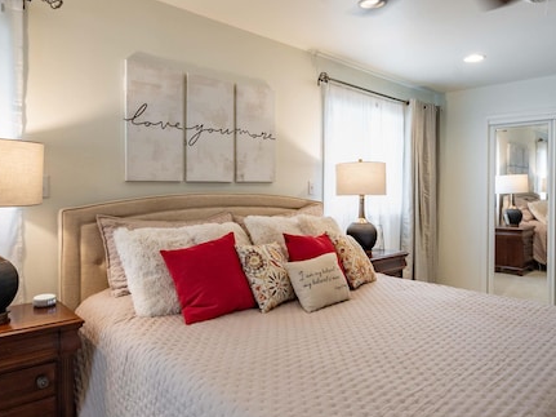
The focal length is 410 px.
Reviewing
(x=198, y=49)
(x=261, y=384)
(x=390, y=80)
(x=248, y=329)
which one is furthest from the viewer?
(x=390, y=80)

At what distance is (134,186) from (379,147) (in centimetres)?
260

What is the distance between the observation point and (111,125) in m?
2.32

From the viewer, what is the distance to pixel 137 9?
2393 mm

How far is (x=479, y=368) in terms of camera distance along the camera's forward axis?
137cm

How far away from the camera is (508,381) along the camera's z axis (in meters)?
1.28

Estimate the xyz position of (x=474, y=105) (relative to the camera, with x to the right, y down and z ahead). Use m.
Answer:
(2.26, -1.19, 4.68)

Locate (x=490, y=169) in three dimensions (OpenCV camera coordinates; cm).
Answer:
(237, -44, 457)

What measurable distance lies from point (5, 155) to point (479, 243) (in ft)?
15.0

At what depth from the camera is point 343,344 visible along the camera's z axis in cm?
156

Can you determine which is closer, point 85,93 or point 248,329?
point 248,329

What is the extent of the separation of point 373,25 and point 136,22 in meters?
1.61

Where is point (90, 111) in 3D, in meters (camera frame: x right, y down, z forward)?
(-1.05, -0.55, 2.24)

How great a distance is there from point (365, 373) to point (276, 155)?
6.99 ft

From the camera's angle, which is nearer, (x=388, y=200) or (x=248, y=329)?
(x=248, y=329)

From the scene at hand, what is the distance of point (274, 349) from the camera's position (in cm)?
149

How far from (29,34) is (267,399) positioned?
2.08m

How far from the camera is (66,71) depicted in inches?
84.3

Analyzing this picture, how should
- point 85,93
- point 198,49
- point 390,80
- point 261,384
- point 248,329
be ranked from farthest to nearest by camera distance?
point 390,80 > point 198,49 > point 85,93 > point 248,329 > point 261,384

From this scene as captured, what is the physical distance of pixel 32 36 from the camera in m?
2.03

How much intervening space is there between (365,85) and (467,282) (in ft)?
8.41

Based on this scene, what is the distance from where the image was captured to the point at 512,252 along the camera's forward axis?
177 inches

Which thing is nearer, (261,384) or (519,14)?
(261,384)
